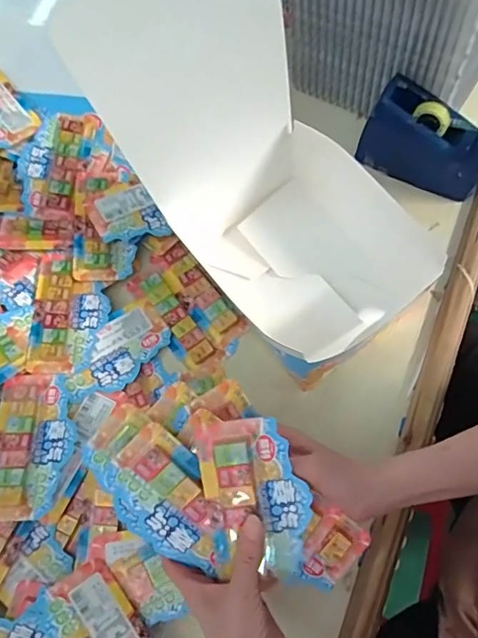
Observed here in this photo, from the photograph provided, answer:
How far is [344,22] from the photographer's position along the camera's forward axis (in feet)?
1.74

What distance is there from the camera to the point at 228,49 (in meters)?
0.39

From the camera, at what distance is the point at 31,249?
0.56 metres

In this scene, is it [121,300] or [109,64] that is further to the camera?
[121,300]

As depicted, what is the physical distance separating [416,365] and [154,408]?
0.27 m

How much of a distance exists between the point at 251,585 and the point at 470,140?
0.47m

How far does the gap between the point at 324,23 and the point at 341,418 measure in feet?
1.35

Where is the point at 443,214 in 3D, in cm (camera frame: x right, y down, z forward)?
(23.0, -11.2, 56.2)

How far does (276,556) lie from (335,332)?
237 mm

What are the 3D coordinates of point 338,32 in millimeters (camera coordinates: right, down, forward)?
(104, -293, 545)

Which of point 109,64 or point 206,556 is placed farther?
point 206,556

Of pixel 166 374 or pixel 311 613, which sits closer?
pixel 311 613

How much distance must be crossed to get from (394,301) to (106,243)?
322 mm

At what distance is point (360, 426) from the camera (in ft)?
1.58

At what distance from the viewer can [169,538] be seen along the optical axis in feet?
1.24

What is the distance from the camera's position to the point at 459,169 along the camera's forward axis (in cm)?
53.1

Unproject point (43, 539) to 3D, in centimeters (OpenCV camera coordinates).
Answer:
(-19.0, 21.7, 45.1)

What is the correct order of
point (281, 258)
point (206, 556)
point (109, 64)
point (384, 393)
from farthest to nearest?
point (281, 258)
point (384, 393)
point (206, 556)
point (109, 64)

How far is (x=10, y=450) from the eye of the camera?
1.492ft

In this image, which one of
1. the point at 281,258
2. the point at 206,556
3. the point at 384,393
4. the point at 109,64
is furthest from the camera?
the point at 281,258

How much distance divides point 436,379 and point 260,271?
0.22 m

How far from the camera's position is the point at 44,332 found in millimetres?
517

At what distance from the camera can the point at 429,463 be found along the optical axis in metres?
0.38
